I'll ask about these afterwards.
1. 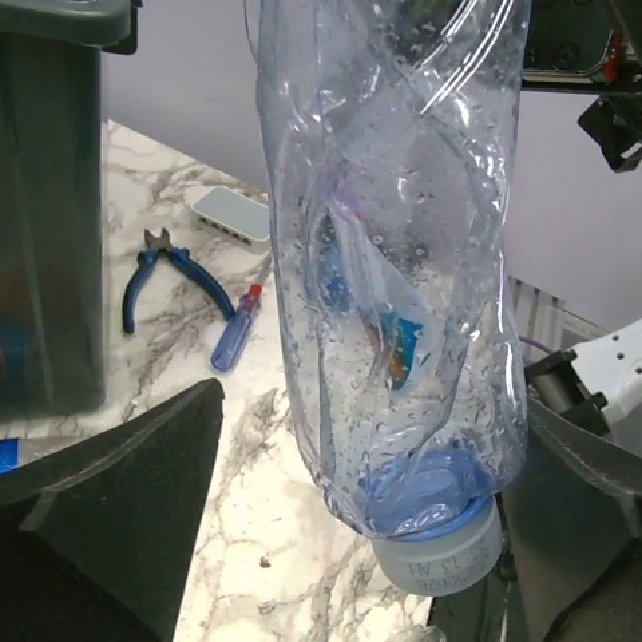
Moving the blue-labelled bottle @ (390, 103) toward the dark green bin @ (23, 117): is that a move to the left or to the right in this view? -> Left
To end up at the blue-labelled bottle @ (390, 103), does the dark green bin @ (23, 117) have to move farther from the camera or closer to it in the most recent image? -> Closer
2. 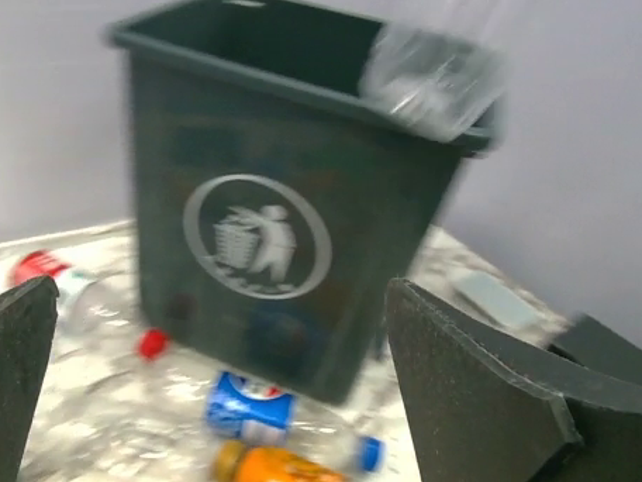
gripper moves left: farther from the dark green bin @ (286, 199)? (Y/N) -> Y
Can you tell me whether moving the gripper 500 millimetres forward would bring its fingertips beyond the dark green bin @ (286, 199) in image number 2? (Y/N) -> Y
